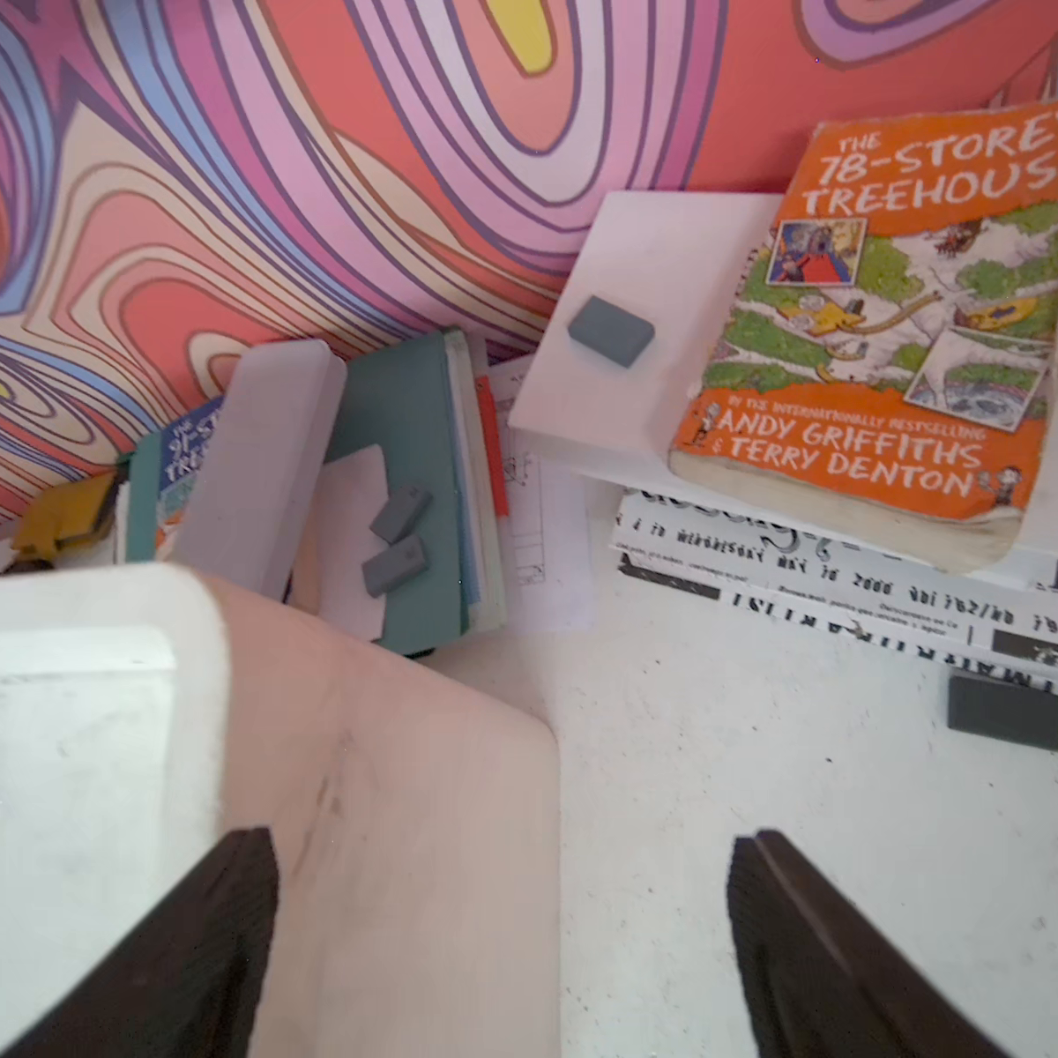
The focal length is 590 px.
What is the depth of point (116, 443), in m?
0.567
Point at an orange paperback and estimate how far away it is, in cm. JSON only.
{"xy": [880, 380], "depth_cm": 25.1}
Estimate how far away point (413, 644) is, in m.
0.379
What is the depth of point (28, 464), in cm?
58.1
